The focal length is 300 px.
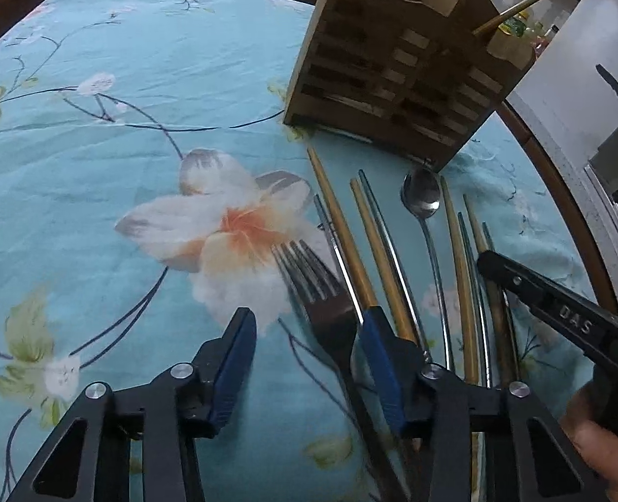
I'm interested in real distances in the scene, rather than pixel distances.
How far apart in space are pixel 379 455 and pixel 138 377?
0.11 m

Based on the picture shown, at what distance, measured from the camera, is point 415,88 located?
0.17 m

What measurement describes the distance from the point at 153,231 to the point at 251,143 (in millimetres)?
83

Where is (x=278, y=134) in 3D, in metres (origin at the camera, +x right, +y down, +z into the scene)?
(-0.020, -0.076, 0.188)

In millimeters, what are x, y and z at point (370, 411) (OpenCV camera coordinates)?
(28, 73, 123)

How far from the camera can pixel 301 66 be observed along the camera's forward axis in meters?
0.16

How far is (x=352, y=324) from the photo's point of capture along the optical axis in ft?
0.44

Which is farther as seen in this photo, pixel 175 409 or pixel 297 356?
pixel 297 356

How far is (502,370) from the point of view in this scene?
0.16 m

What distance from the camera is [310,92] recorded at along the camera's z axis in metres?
0.18

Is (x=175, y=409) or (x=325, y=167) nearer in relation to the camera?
(x=175, y=409)

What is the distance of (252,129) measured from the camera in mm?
182

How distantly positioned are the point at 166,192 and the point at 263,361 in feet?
0.31

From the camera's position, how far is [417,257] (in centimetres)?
17.7

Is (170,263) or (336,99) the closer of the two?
(170,263)

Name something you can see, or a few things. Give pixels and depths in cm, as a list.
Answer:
- steel fork [322,303]: 13.9 cm

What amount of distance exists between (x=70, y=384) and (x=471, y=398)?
14.0 cm

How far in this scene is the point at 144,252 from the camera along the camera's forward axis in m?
0.12
